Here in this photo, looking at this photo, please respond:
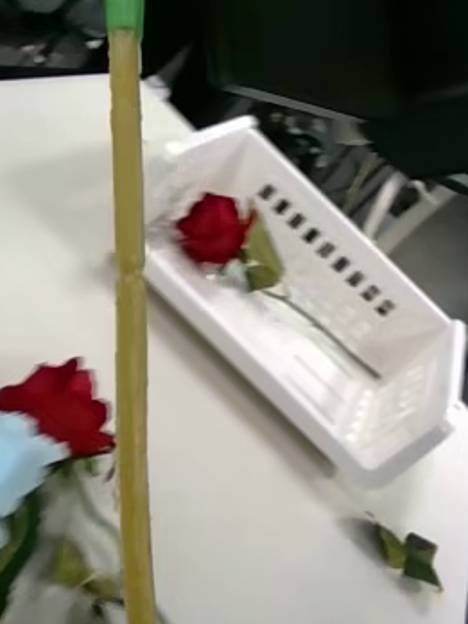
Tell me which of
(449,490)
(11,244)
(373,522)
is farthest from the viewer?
(449,490)

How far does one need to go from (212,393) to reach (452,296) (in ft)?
5.366

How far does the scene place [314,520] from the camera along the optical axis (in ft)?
2.039

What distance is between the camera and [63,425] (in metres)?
0.423

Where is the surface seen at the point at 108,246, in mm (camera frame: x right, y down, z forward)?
(-124, -64, 684)

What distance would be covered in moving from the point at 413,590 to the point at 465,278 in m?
1.577

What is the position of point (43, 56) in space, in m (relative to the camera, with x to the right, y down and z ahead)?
(-0.623, -0.840, 2.255)

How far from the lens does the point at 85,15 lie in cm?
273.5

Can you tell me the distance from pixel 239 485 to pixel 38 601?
221mm

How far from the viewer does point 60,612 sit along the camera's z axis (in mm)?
401

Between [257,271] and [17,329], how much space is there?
325mm

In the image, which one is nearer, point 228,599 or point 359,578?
point 228,599

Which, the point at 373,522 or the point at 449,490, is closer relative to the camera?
the point at 373,522

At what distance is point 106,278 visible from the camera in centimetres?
64.7

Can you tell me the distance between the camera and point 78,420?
16.92 inches

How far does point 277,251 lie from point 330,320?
0.127 m

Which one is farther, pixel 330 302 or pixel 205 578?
pixel 330 302

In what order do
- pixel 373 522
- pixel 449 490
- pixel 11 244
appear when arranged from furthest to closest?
pixel 449 490, pixel 373 522, pixel 11 244

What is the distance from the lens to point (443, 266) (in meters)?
2.115

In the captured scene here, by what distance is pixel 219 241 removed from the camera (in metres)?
0.735

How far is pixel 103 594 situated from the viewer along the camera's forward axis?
1.377 ft

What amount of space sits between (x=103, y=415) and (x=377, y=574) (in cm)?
32.3

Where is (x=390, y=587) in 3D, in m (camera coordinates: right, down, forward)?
(0.136, 0.242, 0.629)
